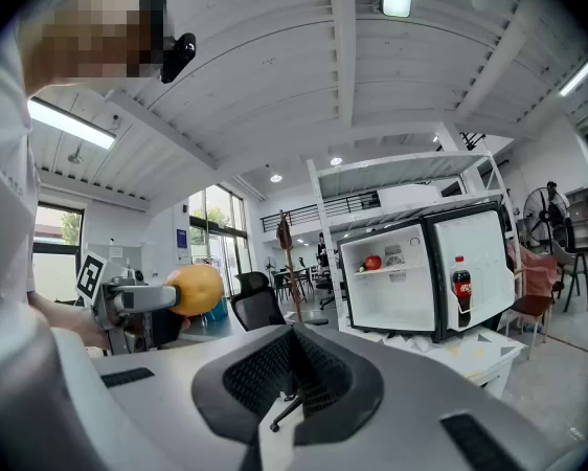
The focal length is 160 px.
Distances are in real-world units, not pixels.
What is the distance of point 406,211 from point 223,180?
7.693 feet

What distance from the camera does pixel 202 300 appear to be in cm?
16.7

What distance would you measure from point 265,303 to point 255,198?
643.1 cm

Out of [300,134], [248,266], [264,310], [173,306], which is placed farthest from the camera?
[248,266]

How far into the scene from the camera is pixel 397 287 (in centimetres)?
72.9

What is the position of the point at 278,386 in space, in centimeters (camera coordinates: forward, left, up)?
(7.7, 1.0, -9.8)

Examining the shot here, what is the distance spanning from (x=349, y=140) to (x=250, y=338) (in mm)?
2346

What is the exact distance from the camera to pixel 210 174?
84.83 inches

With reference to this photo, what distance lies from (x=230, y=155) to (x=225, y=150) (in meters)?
0.11

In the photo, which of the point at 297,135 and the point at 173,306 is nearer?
the point at 173,306

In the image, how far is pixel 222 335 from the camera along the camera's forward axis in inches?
85.80

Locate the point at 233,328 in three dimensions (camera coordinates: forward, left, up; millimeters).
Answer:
(2453, 1079, -1643)

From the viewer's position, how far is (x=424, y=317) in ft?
1.77

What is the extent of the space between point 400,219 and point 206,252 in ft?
15.13

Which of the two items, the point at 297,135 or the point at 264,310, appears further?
the point at 297,135

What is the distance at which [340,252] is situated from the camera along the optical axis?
775mm

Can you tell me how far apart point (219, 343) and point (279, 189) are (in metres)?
7.23

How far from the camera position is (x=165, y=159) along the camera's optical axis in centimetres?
175.1

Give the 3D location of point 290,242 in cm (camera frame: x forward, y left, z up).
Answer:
(148.7, 3.5, -6.4)

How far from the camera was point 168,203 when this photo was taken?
2.46 metres

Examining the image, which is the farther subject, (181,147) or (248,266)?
(248,266)

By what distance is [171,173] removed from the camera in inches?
80.59

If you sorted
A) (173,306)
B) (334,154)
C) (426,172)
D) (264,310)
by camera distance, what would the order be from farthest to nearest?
(334,154) > (426,172) > (264,310) > (173,306)
